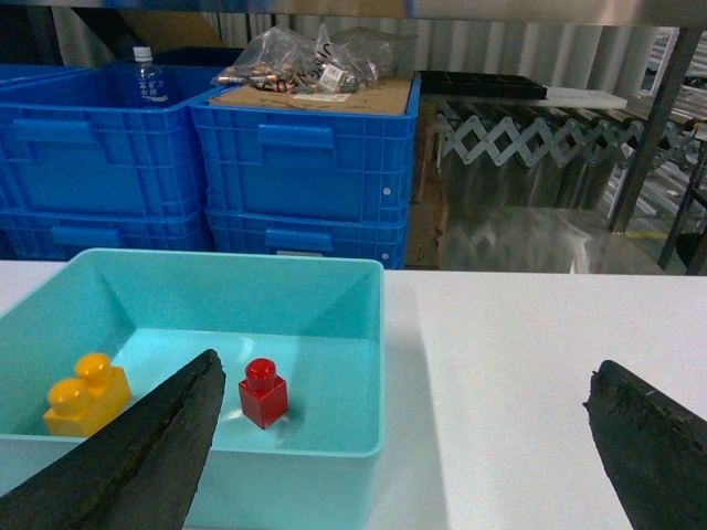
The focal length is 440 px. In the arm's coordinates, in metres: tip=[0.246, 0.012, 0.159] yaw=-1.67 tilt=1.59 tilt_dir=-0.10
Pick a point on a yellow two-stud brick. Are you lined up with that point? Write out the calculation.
Yellow two-stud brick: pixel (85, 394)
Going straight down, the gripper lands: below the picture
Gap right in the picture ≈ -0.226 m
Gap up in the picture ≈ 0.179 m
Picture right, in the arm's axes = (cos(yaw), sin(yaw)) = (cos(-1.67), sin(-1.67)) = (-0.099, -0.995)
Picture up, in the arm's axes = (-sin(yaw), cos(yaw)) = (0.995, -0.099)
Move = gap right × picture right + gap up × picture up = -0.226 × (-0.099, -0.995) + 0.179 × (0.995, -0.099) = (0.200, 0.207) m
Target = tip + move = (0.246, 0.012) + (0.200, 0.207) = (0.446, 0.219) m
Length of the move = √(0.200² + 0.207²) = 0.288 m
Lined up (within 0.02 m)? 0.288 ≥ 0.02, so no
